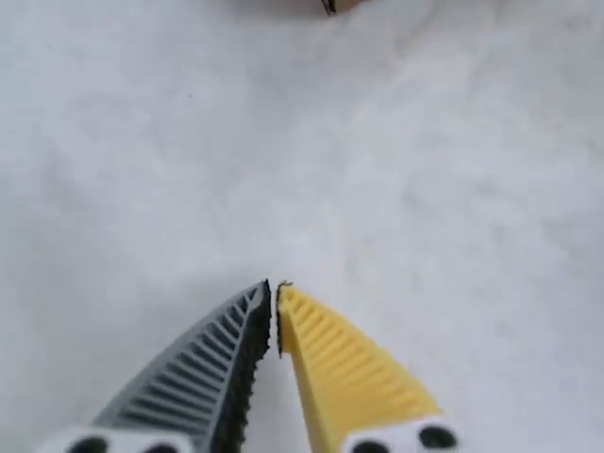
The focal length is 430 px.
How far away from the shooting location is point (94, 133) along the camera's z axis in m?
0.179

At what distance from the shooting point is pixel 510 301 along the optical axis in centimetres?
14.4

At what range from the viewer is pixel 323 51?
173mm

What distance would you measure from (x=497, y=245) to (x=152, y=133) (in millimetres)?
139

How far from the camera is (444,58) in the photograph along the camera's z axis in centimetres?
16.5

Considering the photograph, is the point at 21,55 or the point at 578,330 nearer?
the point at 578,330

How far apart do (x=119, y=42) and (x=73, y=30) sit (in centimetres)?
2.5

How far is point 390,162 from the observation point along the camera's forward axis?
0.159 m

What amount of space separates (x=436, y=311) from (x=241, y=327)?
7.2 centimetres

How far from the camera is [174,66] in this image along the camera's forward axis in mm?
181

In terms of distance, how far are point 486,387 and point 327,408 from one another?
79 millimetres

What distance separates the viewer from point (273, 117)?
0.556ft

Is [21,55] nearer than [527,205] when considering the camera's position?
No

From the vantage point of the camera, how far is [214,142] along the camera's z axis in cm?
17.0

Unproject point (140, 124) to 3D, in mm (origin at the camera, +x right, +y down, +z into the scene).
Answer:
(-68, -43, 177)

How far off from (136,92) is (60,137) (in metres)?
0.037

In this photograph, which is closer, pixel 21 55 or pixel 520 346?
pixel 520 346

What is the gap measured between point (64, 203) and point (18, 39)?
0.290 feet

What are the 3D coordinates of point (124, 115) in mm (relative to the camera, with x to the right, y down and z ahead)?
(-75, -47, 179)

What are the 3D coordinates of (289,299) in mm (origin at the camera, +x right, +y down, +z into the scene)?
(-4, 21, 123)

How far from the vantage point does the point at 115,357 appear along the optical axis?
0.156m
